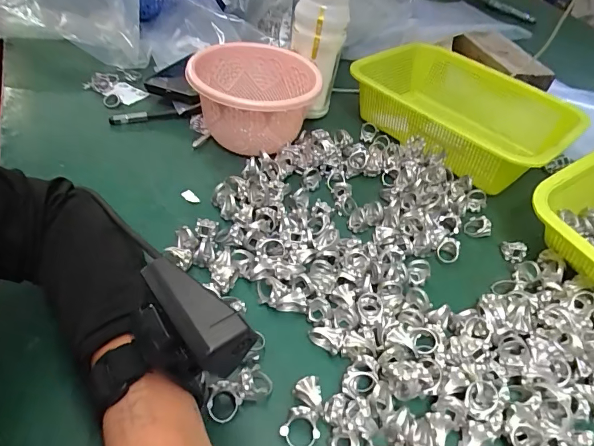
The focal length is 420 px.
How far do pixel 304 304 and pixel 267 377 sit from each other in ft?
0.212

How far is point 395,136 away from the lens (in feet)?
1.857

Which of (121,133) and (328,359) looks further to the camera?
(121,133)

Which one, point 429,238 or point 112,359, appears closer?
point 112,359

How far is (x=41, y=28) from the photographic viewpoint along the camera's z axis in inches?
22.22

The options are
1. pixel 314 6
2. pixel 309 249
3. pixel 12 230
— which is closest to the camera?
pixel 12 230

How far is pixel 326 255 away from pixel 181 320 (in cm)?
18.3

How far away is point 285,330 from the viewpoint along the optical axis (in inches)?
13.19

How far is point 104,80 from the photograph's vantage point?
1.785 feet

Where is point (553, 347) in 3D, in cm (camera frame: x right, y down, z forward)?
(20.1, 9.8, 32.7)

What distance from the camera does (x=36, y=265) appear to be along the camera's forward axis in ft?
0.847

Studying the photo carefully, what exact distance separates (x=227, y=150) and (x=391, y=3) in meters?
0.400

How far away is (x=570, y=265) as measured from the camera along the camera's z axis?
408 mm

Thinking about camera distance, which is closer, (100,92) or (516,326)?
(516,326)

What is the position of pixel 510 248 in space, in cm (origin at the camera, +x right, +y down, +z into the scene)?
(21.6, 2.6, 42.0)

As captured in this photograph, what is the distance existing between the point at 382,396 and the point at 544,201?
9.52 inches

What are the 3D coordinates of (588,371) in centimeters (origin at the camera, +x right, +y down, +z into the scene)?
(22.6, 11.6, 32.3)

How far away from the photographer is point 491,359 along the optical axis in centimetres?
32.1

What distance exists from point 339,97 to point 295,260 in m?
0.367

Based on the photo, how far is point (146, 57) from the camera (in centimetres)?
61.0

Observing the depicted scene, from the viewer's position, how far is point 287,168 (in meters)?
0.468

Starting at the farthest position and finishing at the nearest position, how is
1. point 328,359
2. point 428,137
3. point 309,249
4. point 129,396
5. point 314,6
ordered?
1. point 428,137
2. point 314,6
3. point 309,249
4. point 328,359
5. point 129,396

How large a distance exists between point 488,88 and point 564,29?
1.484 meters
